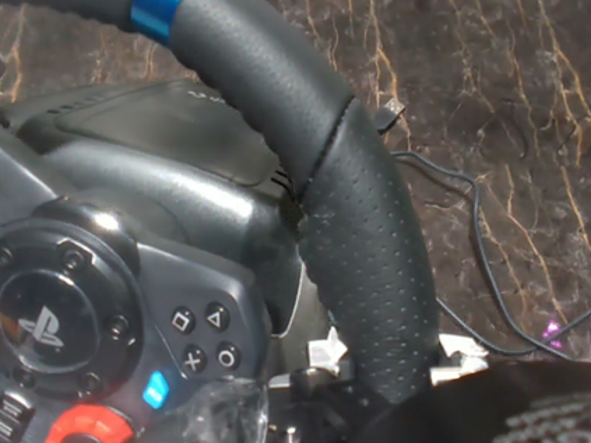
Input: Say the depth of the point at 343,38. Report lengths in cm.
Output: about 53.4 cm
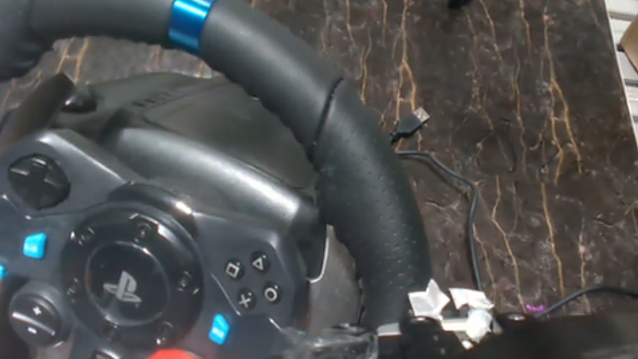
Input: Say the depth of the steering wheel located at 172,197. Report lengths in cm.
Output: about 27.7 cm
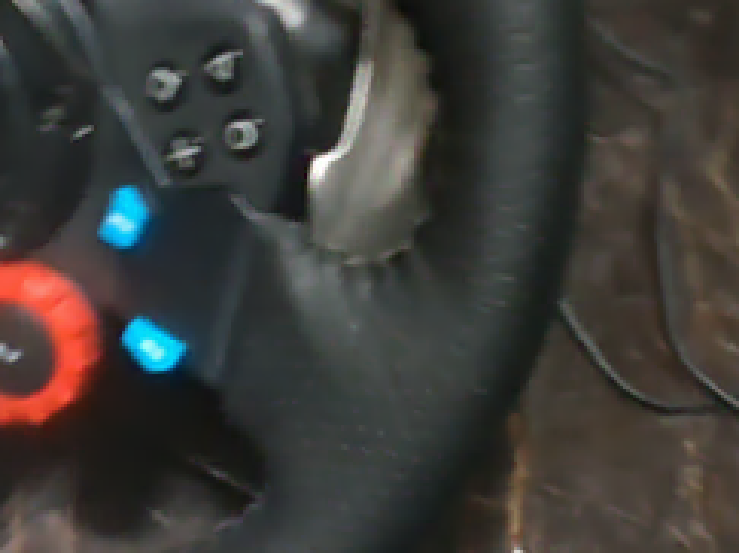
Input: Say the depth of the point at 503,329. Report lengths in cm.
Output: about 26.7 cm
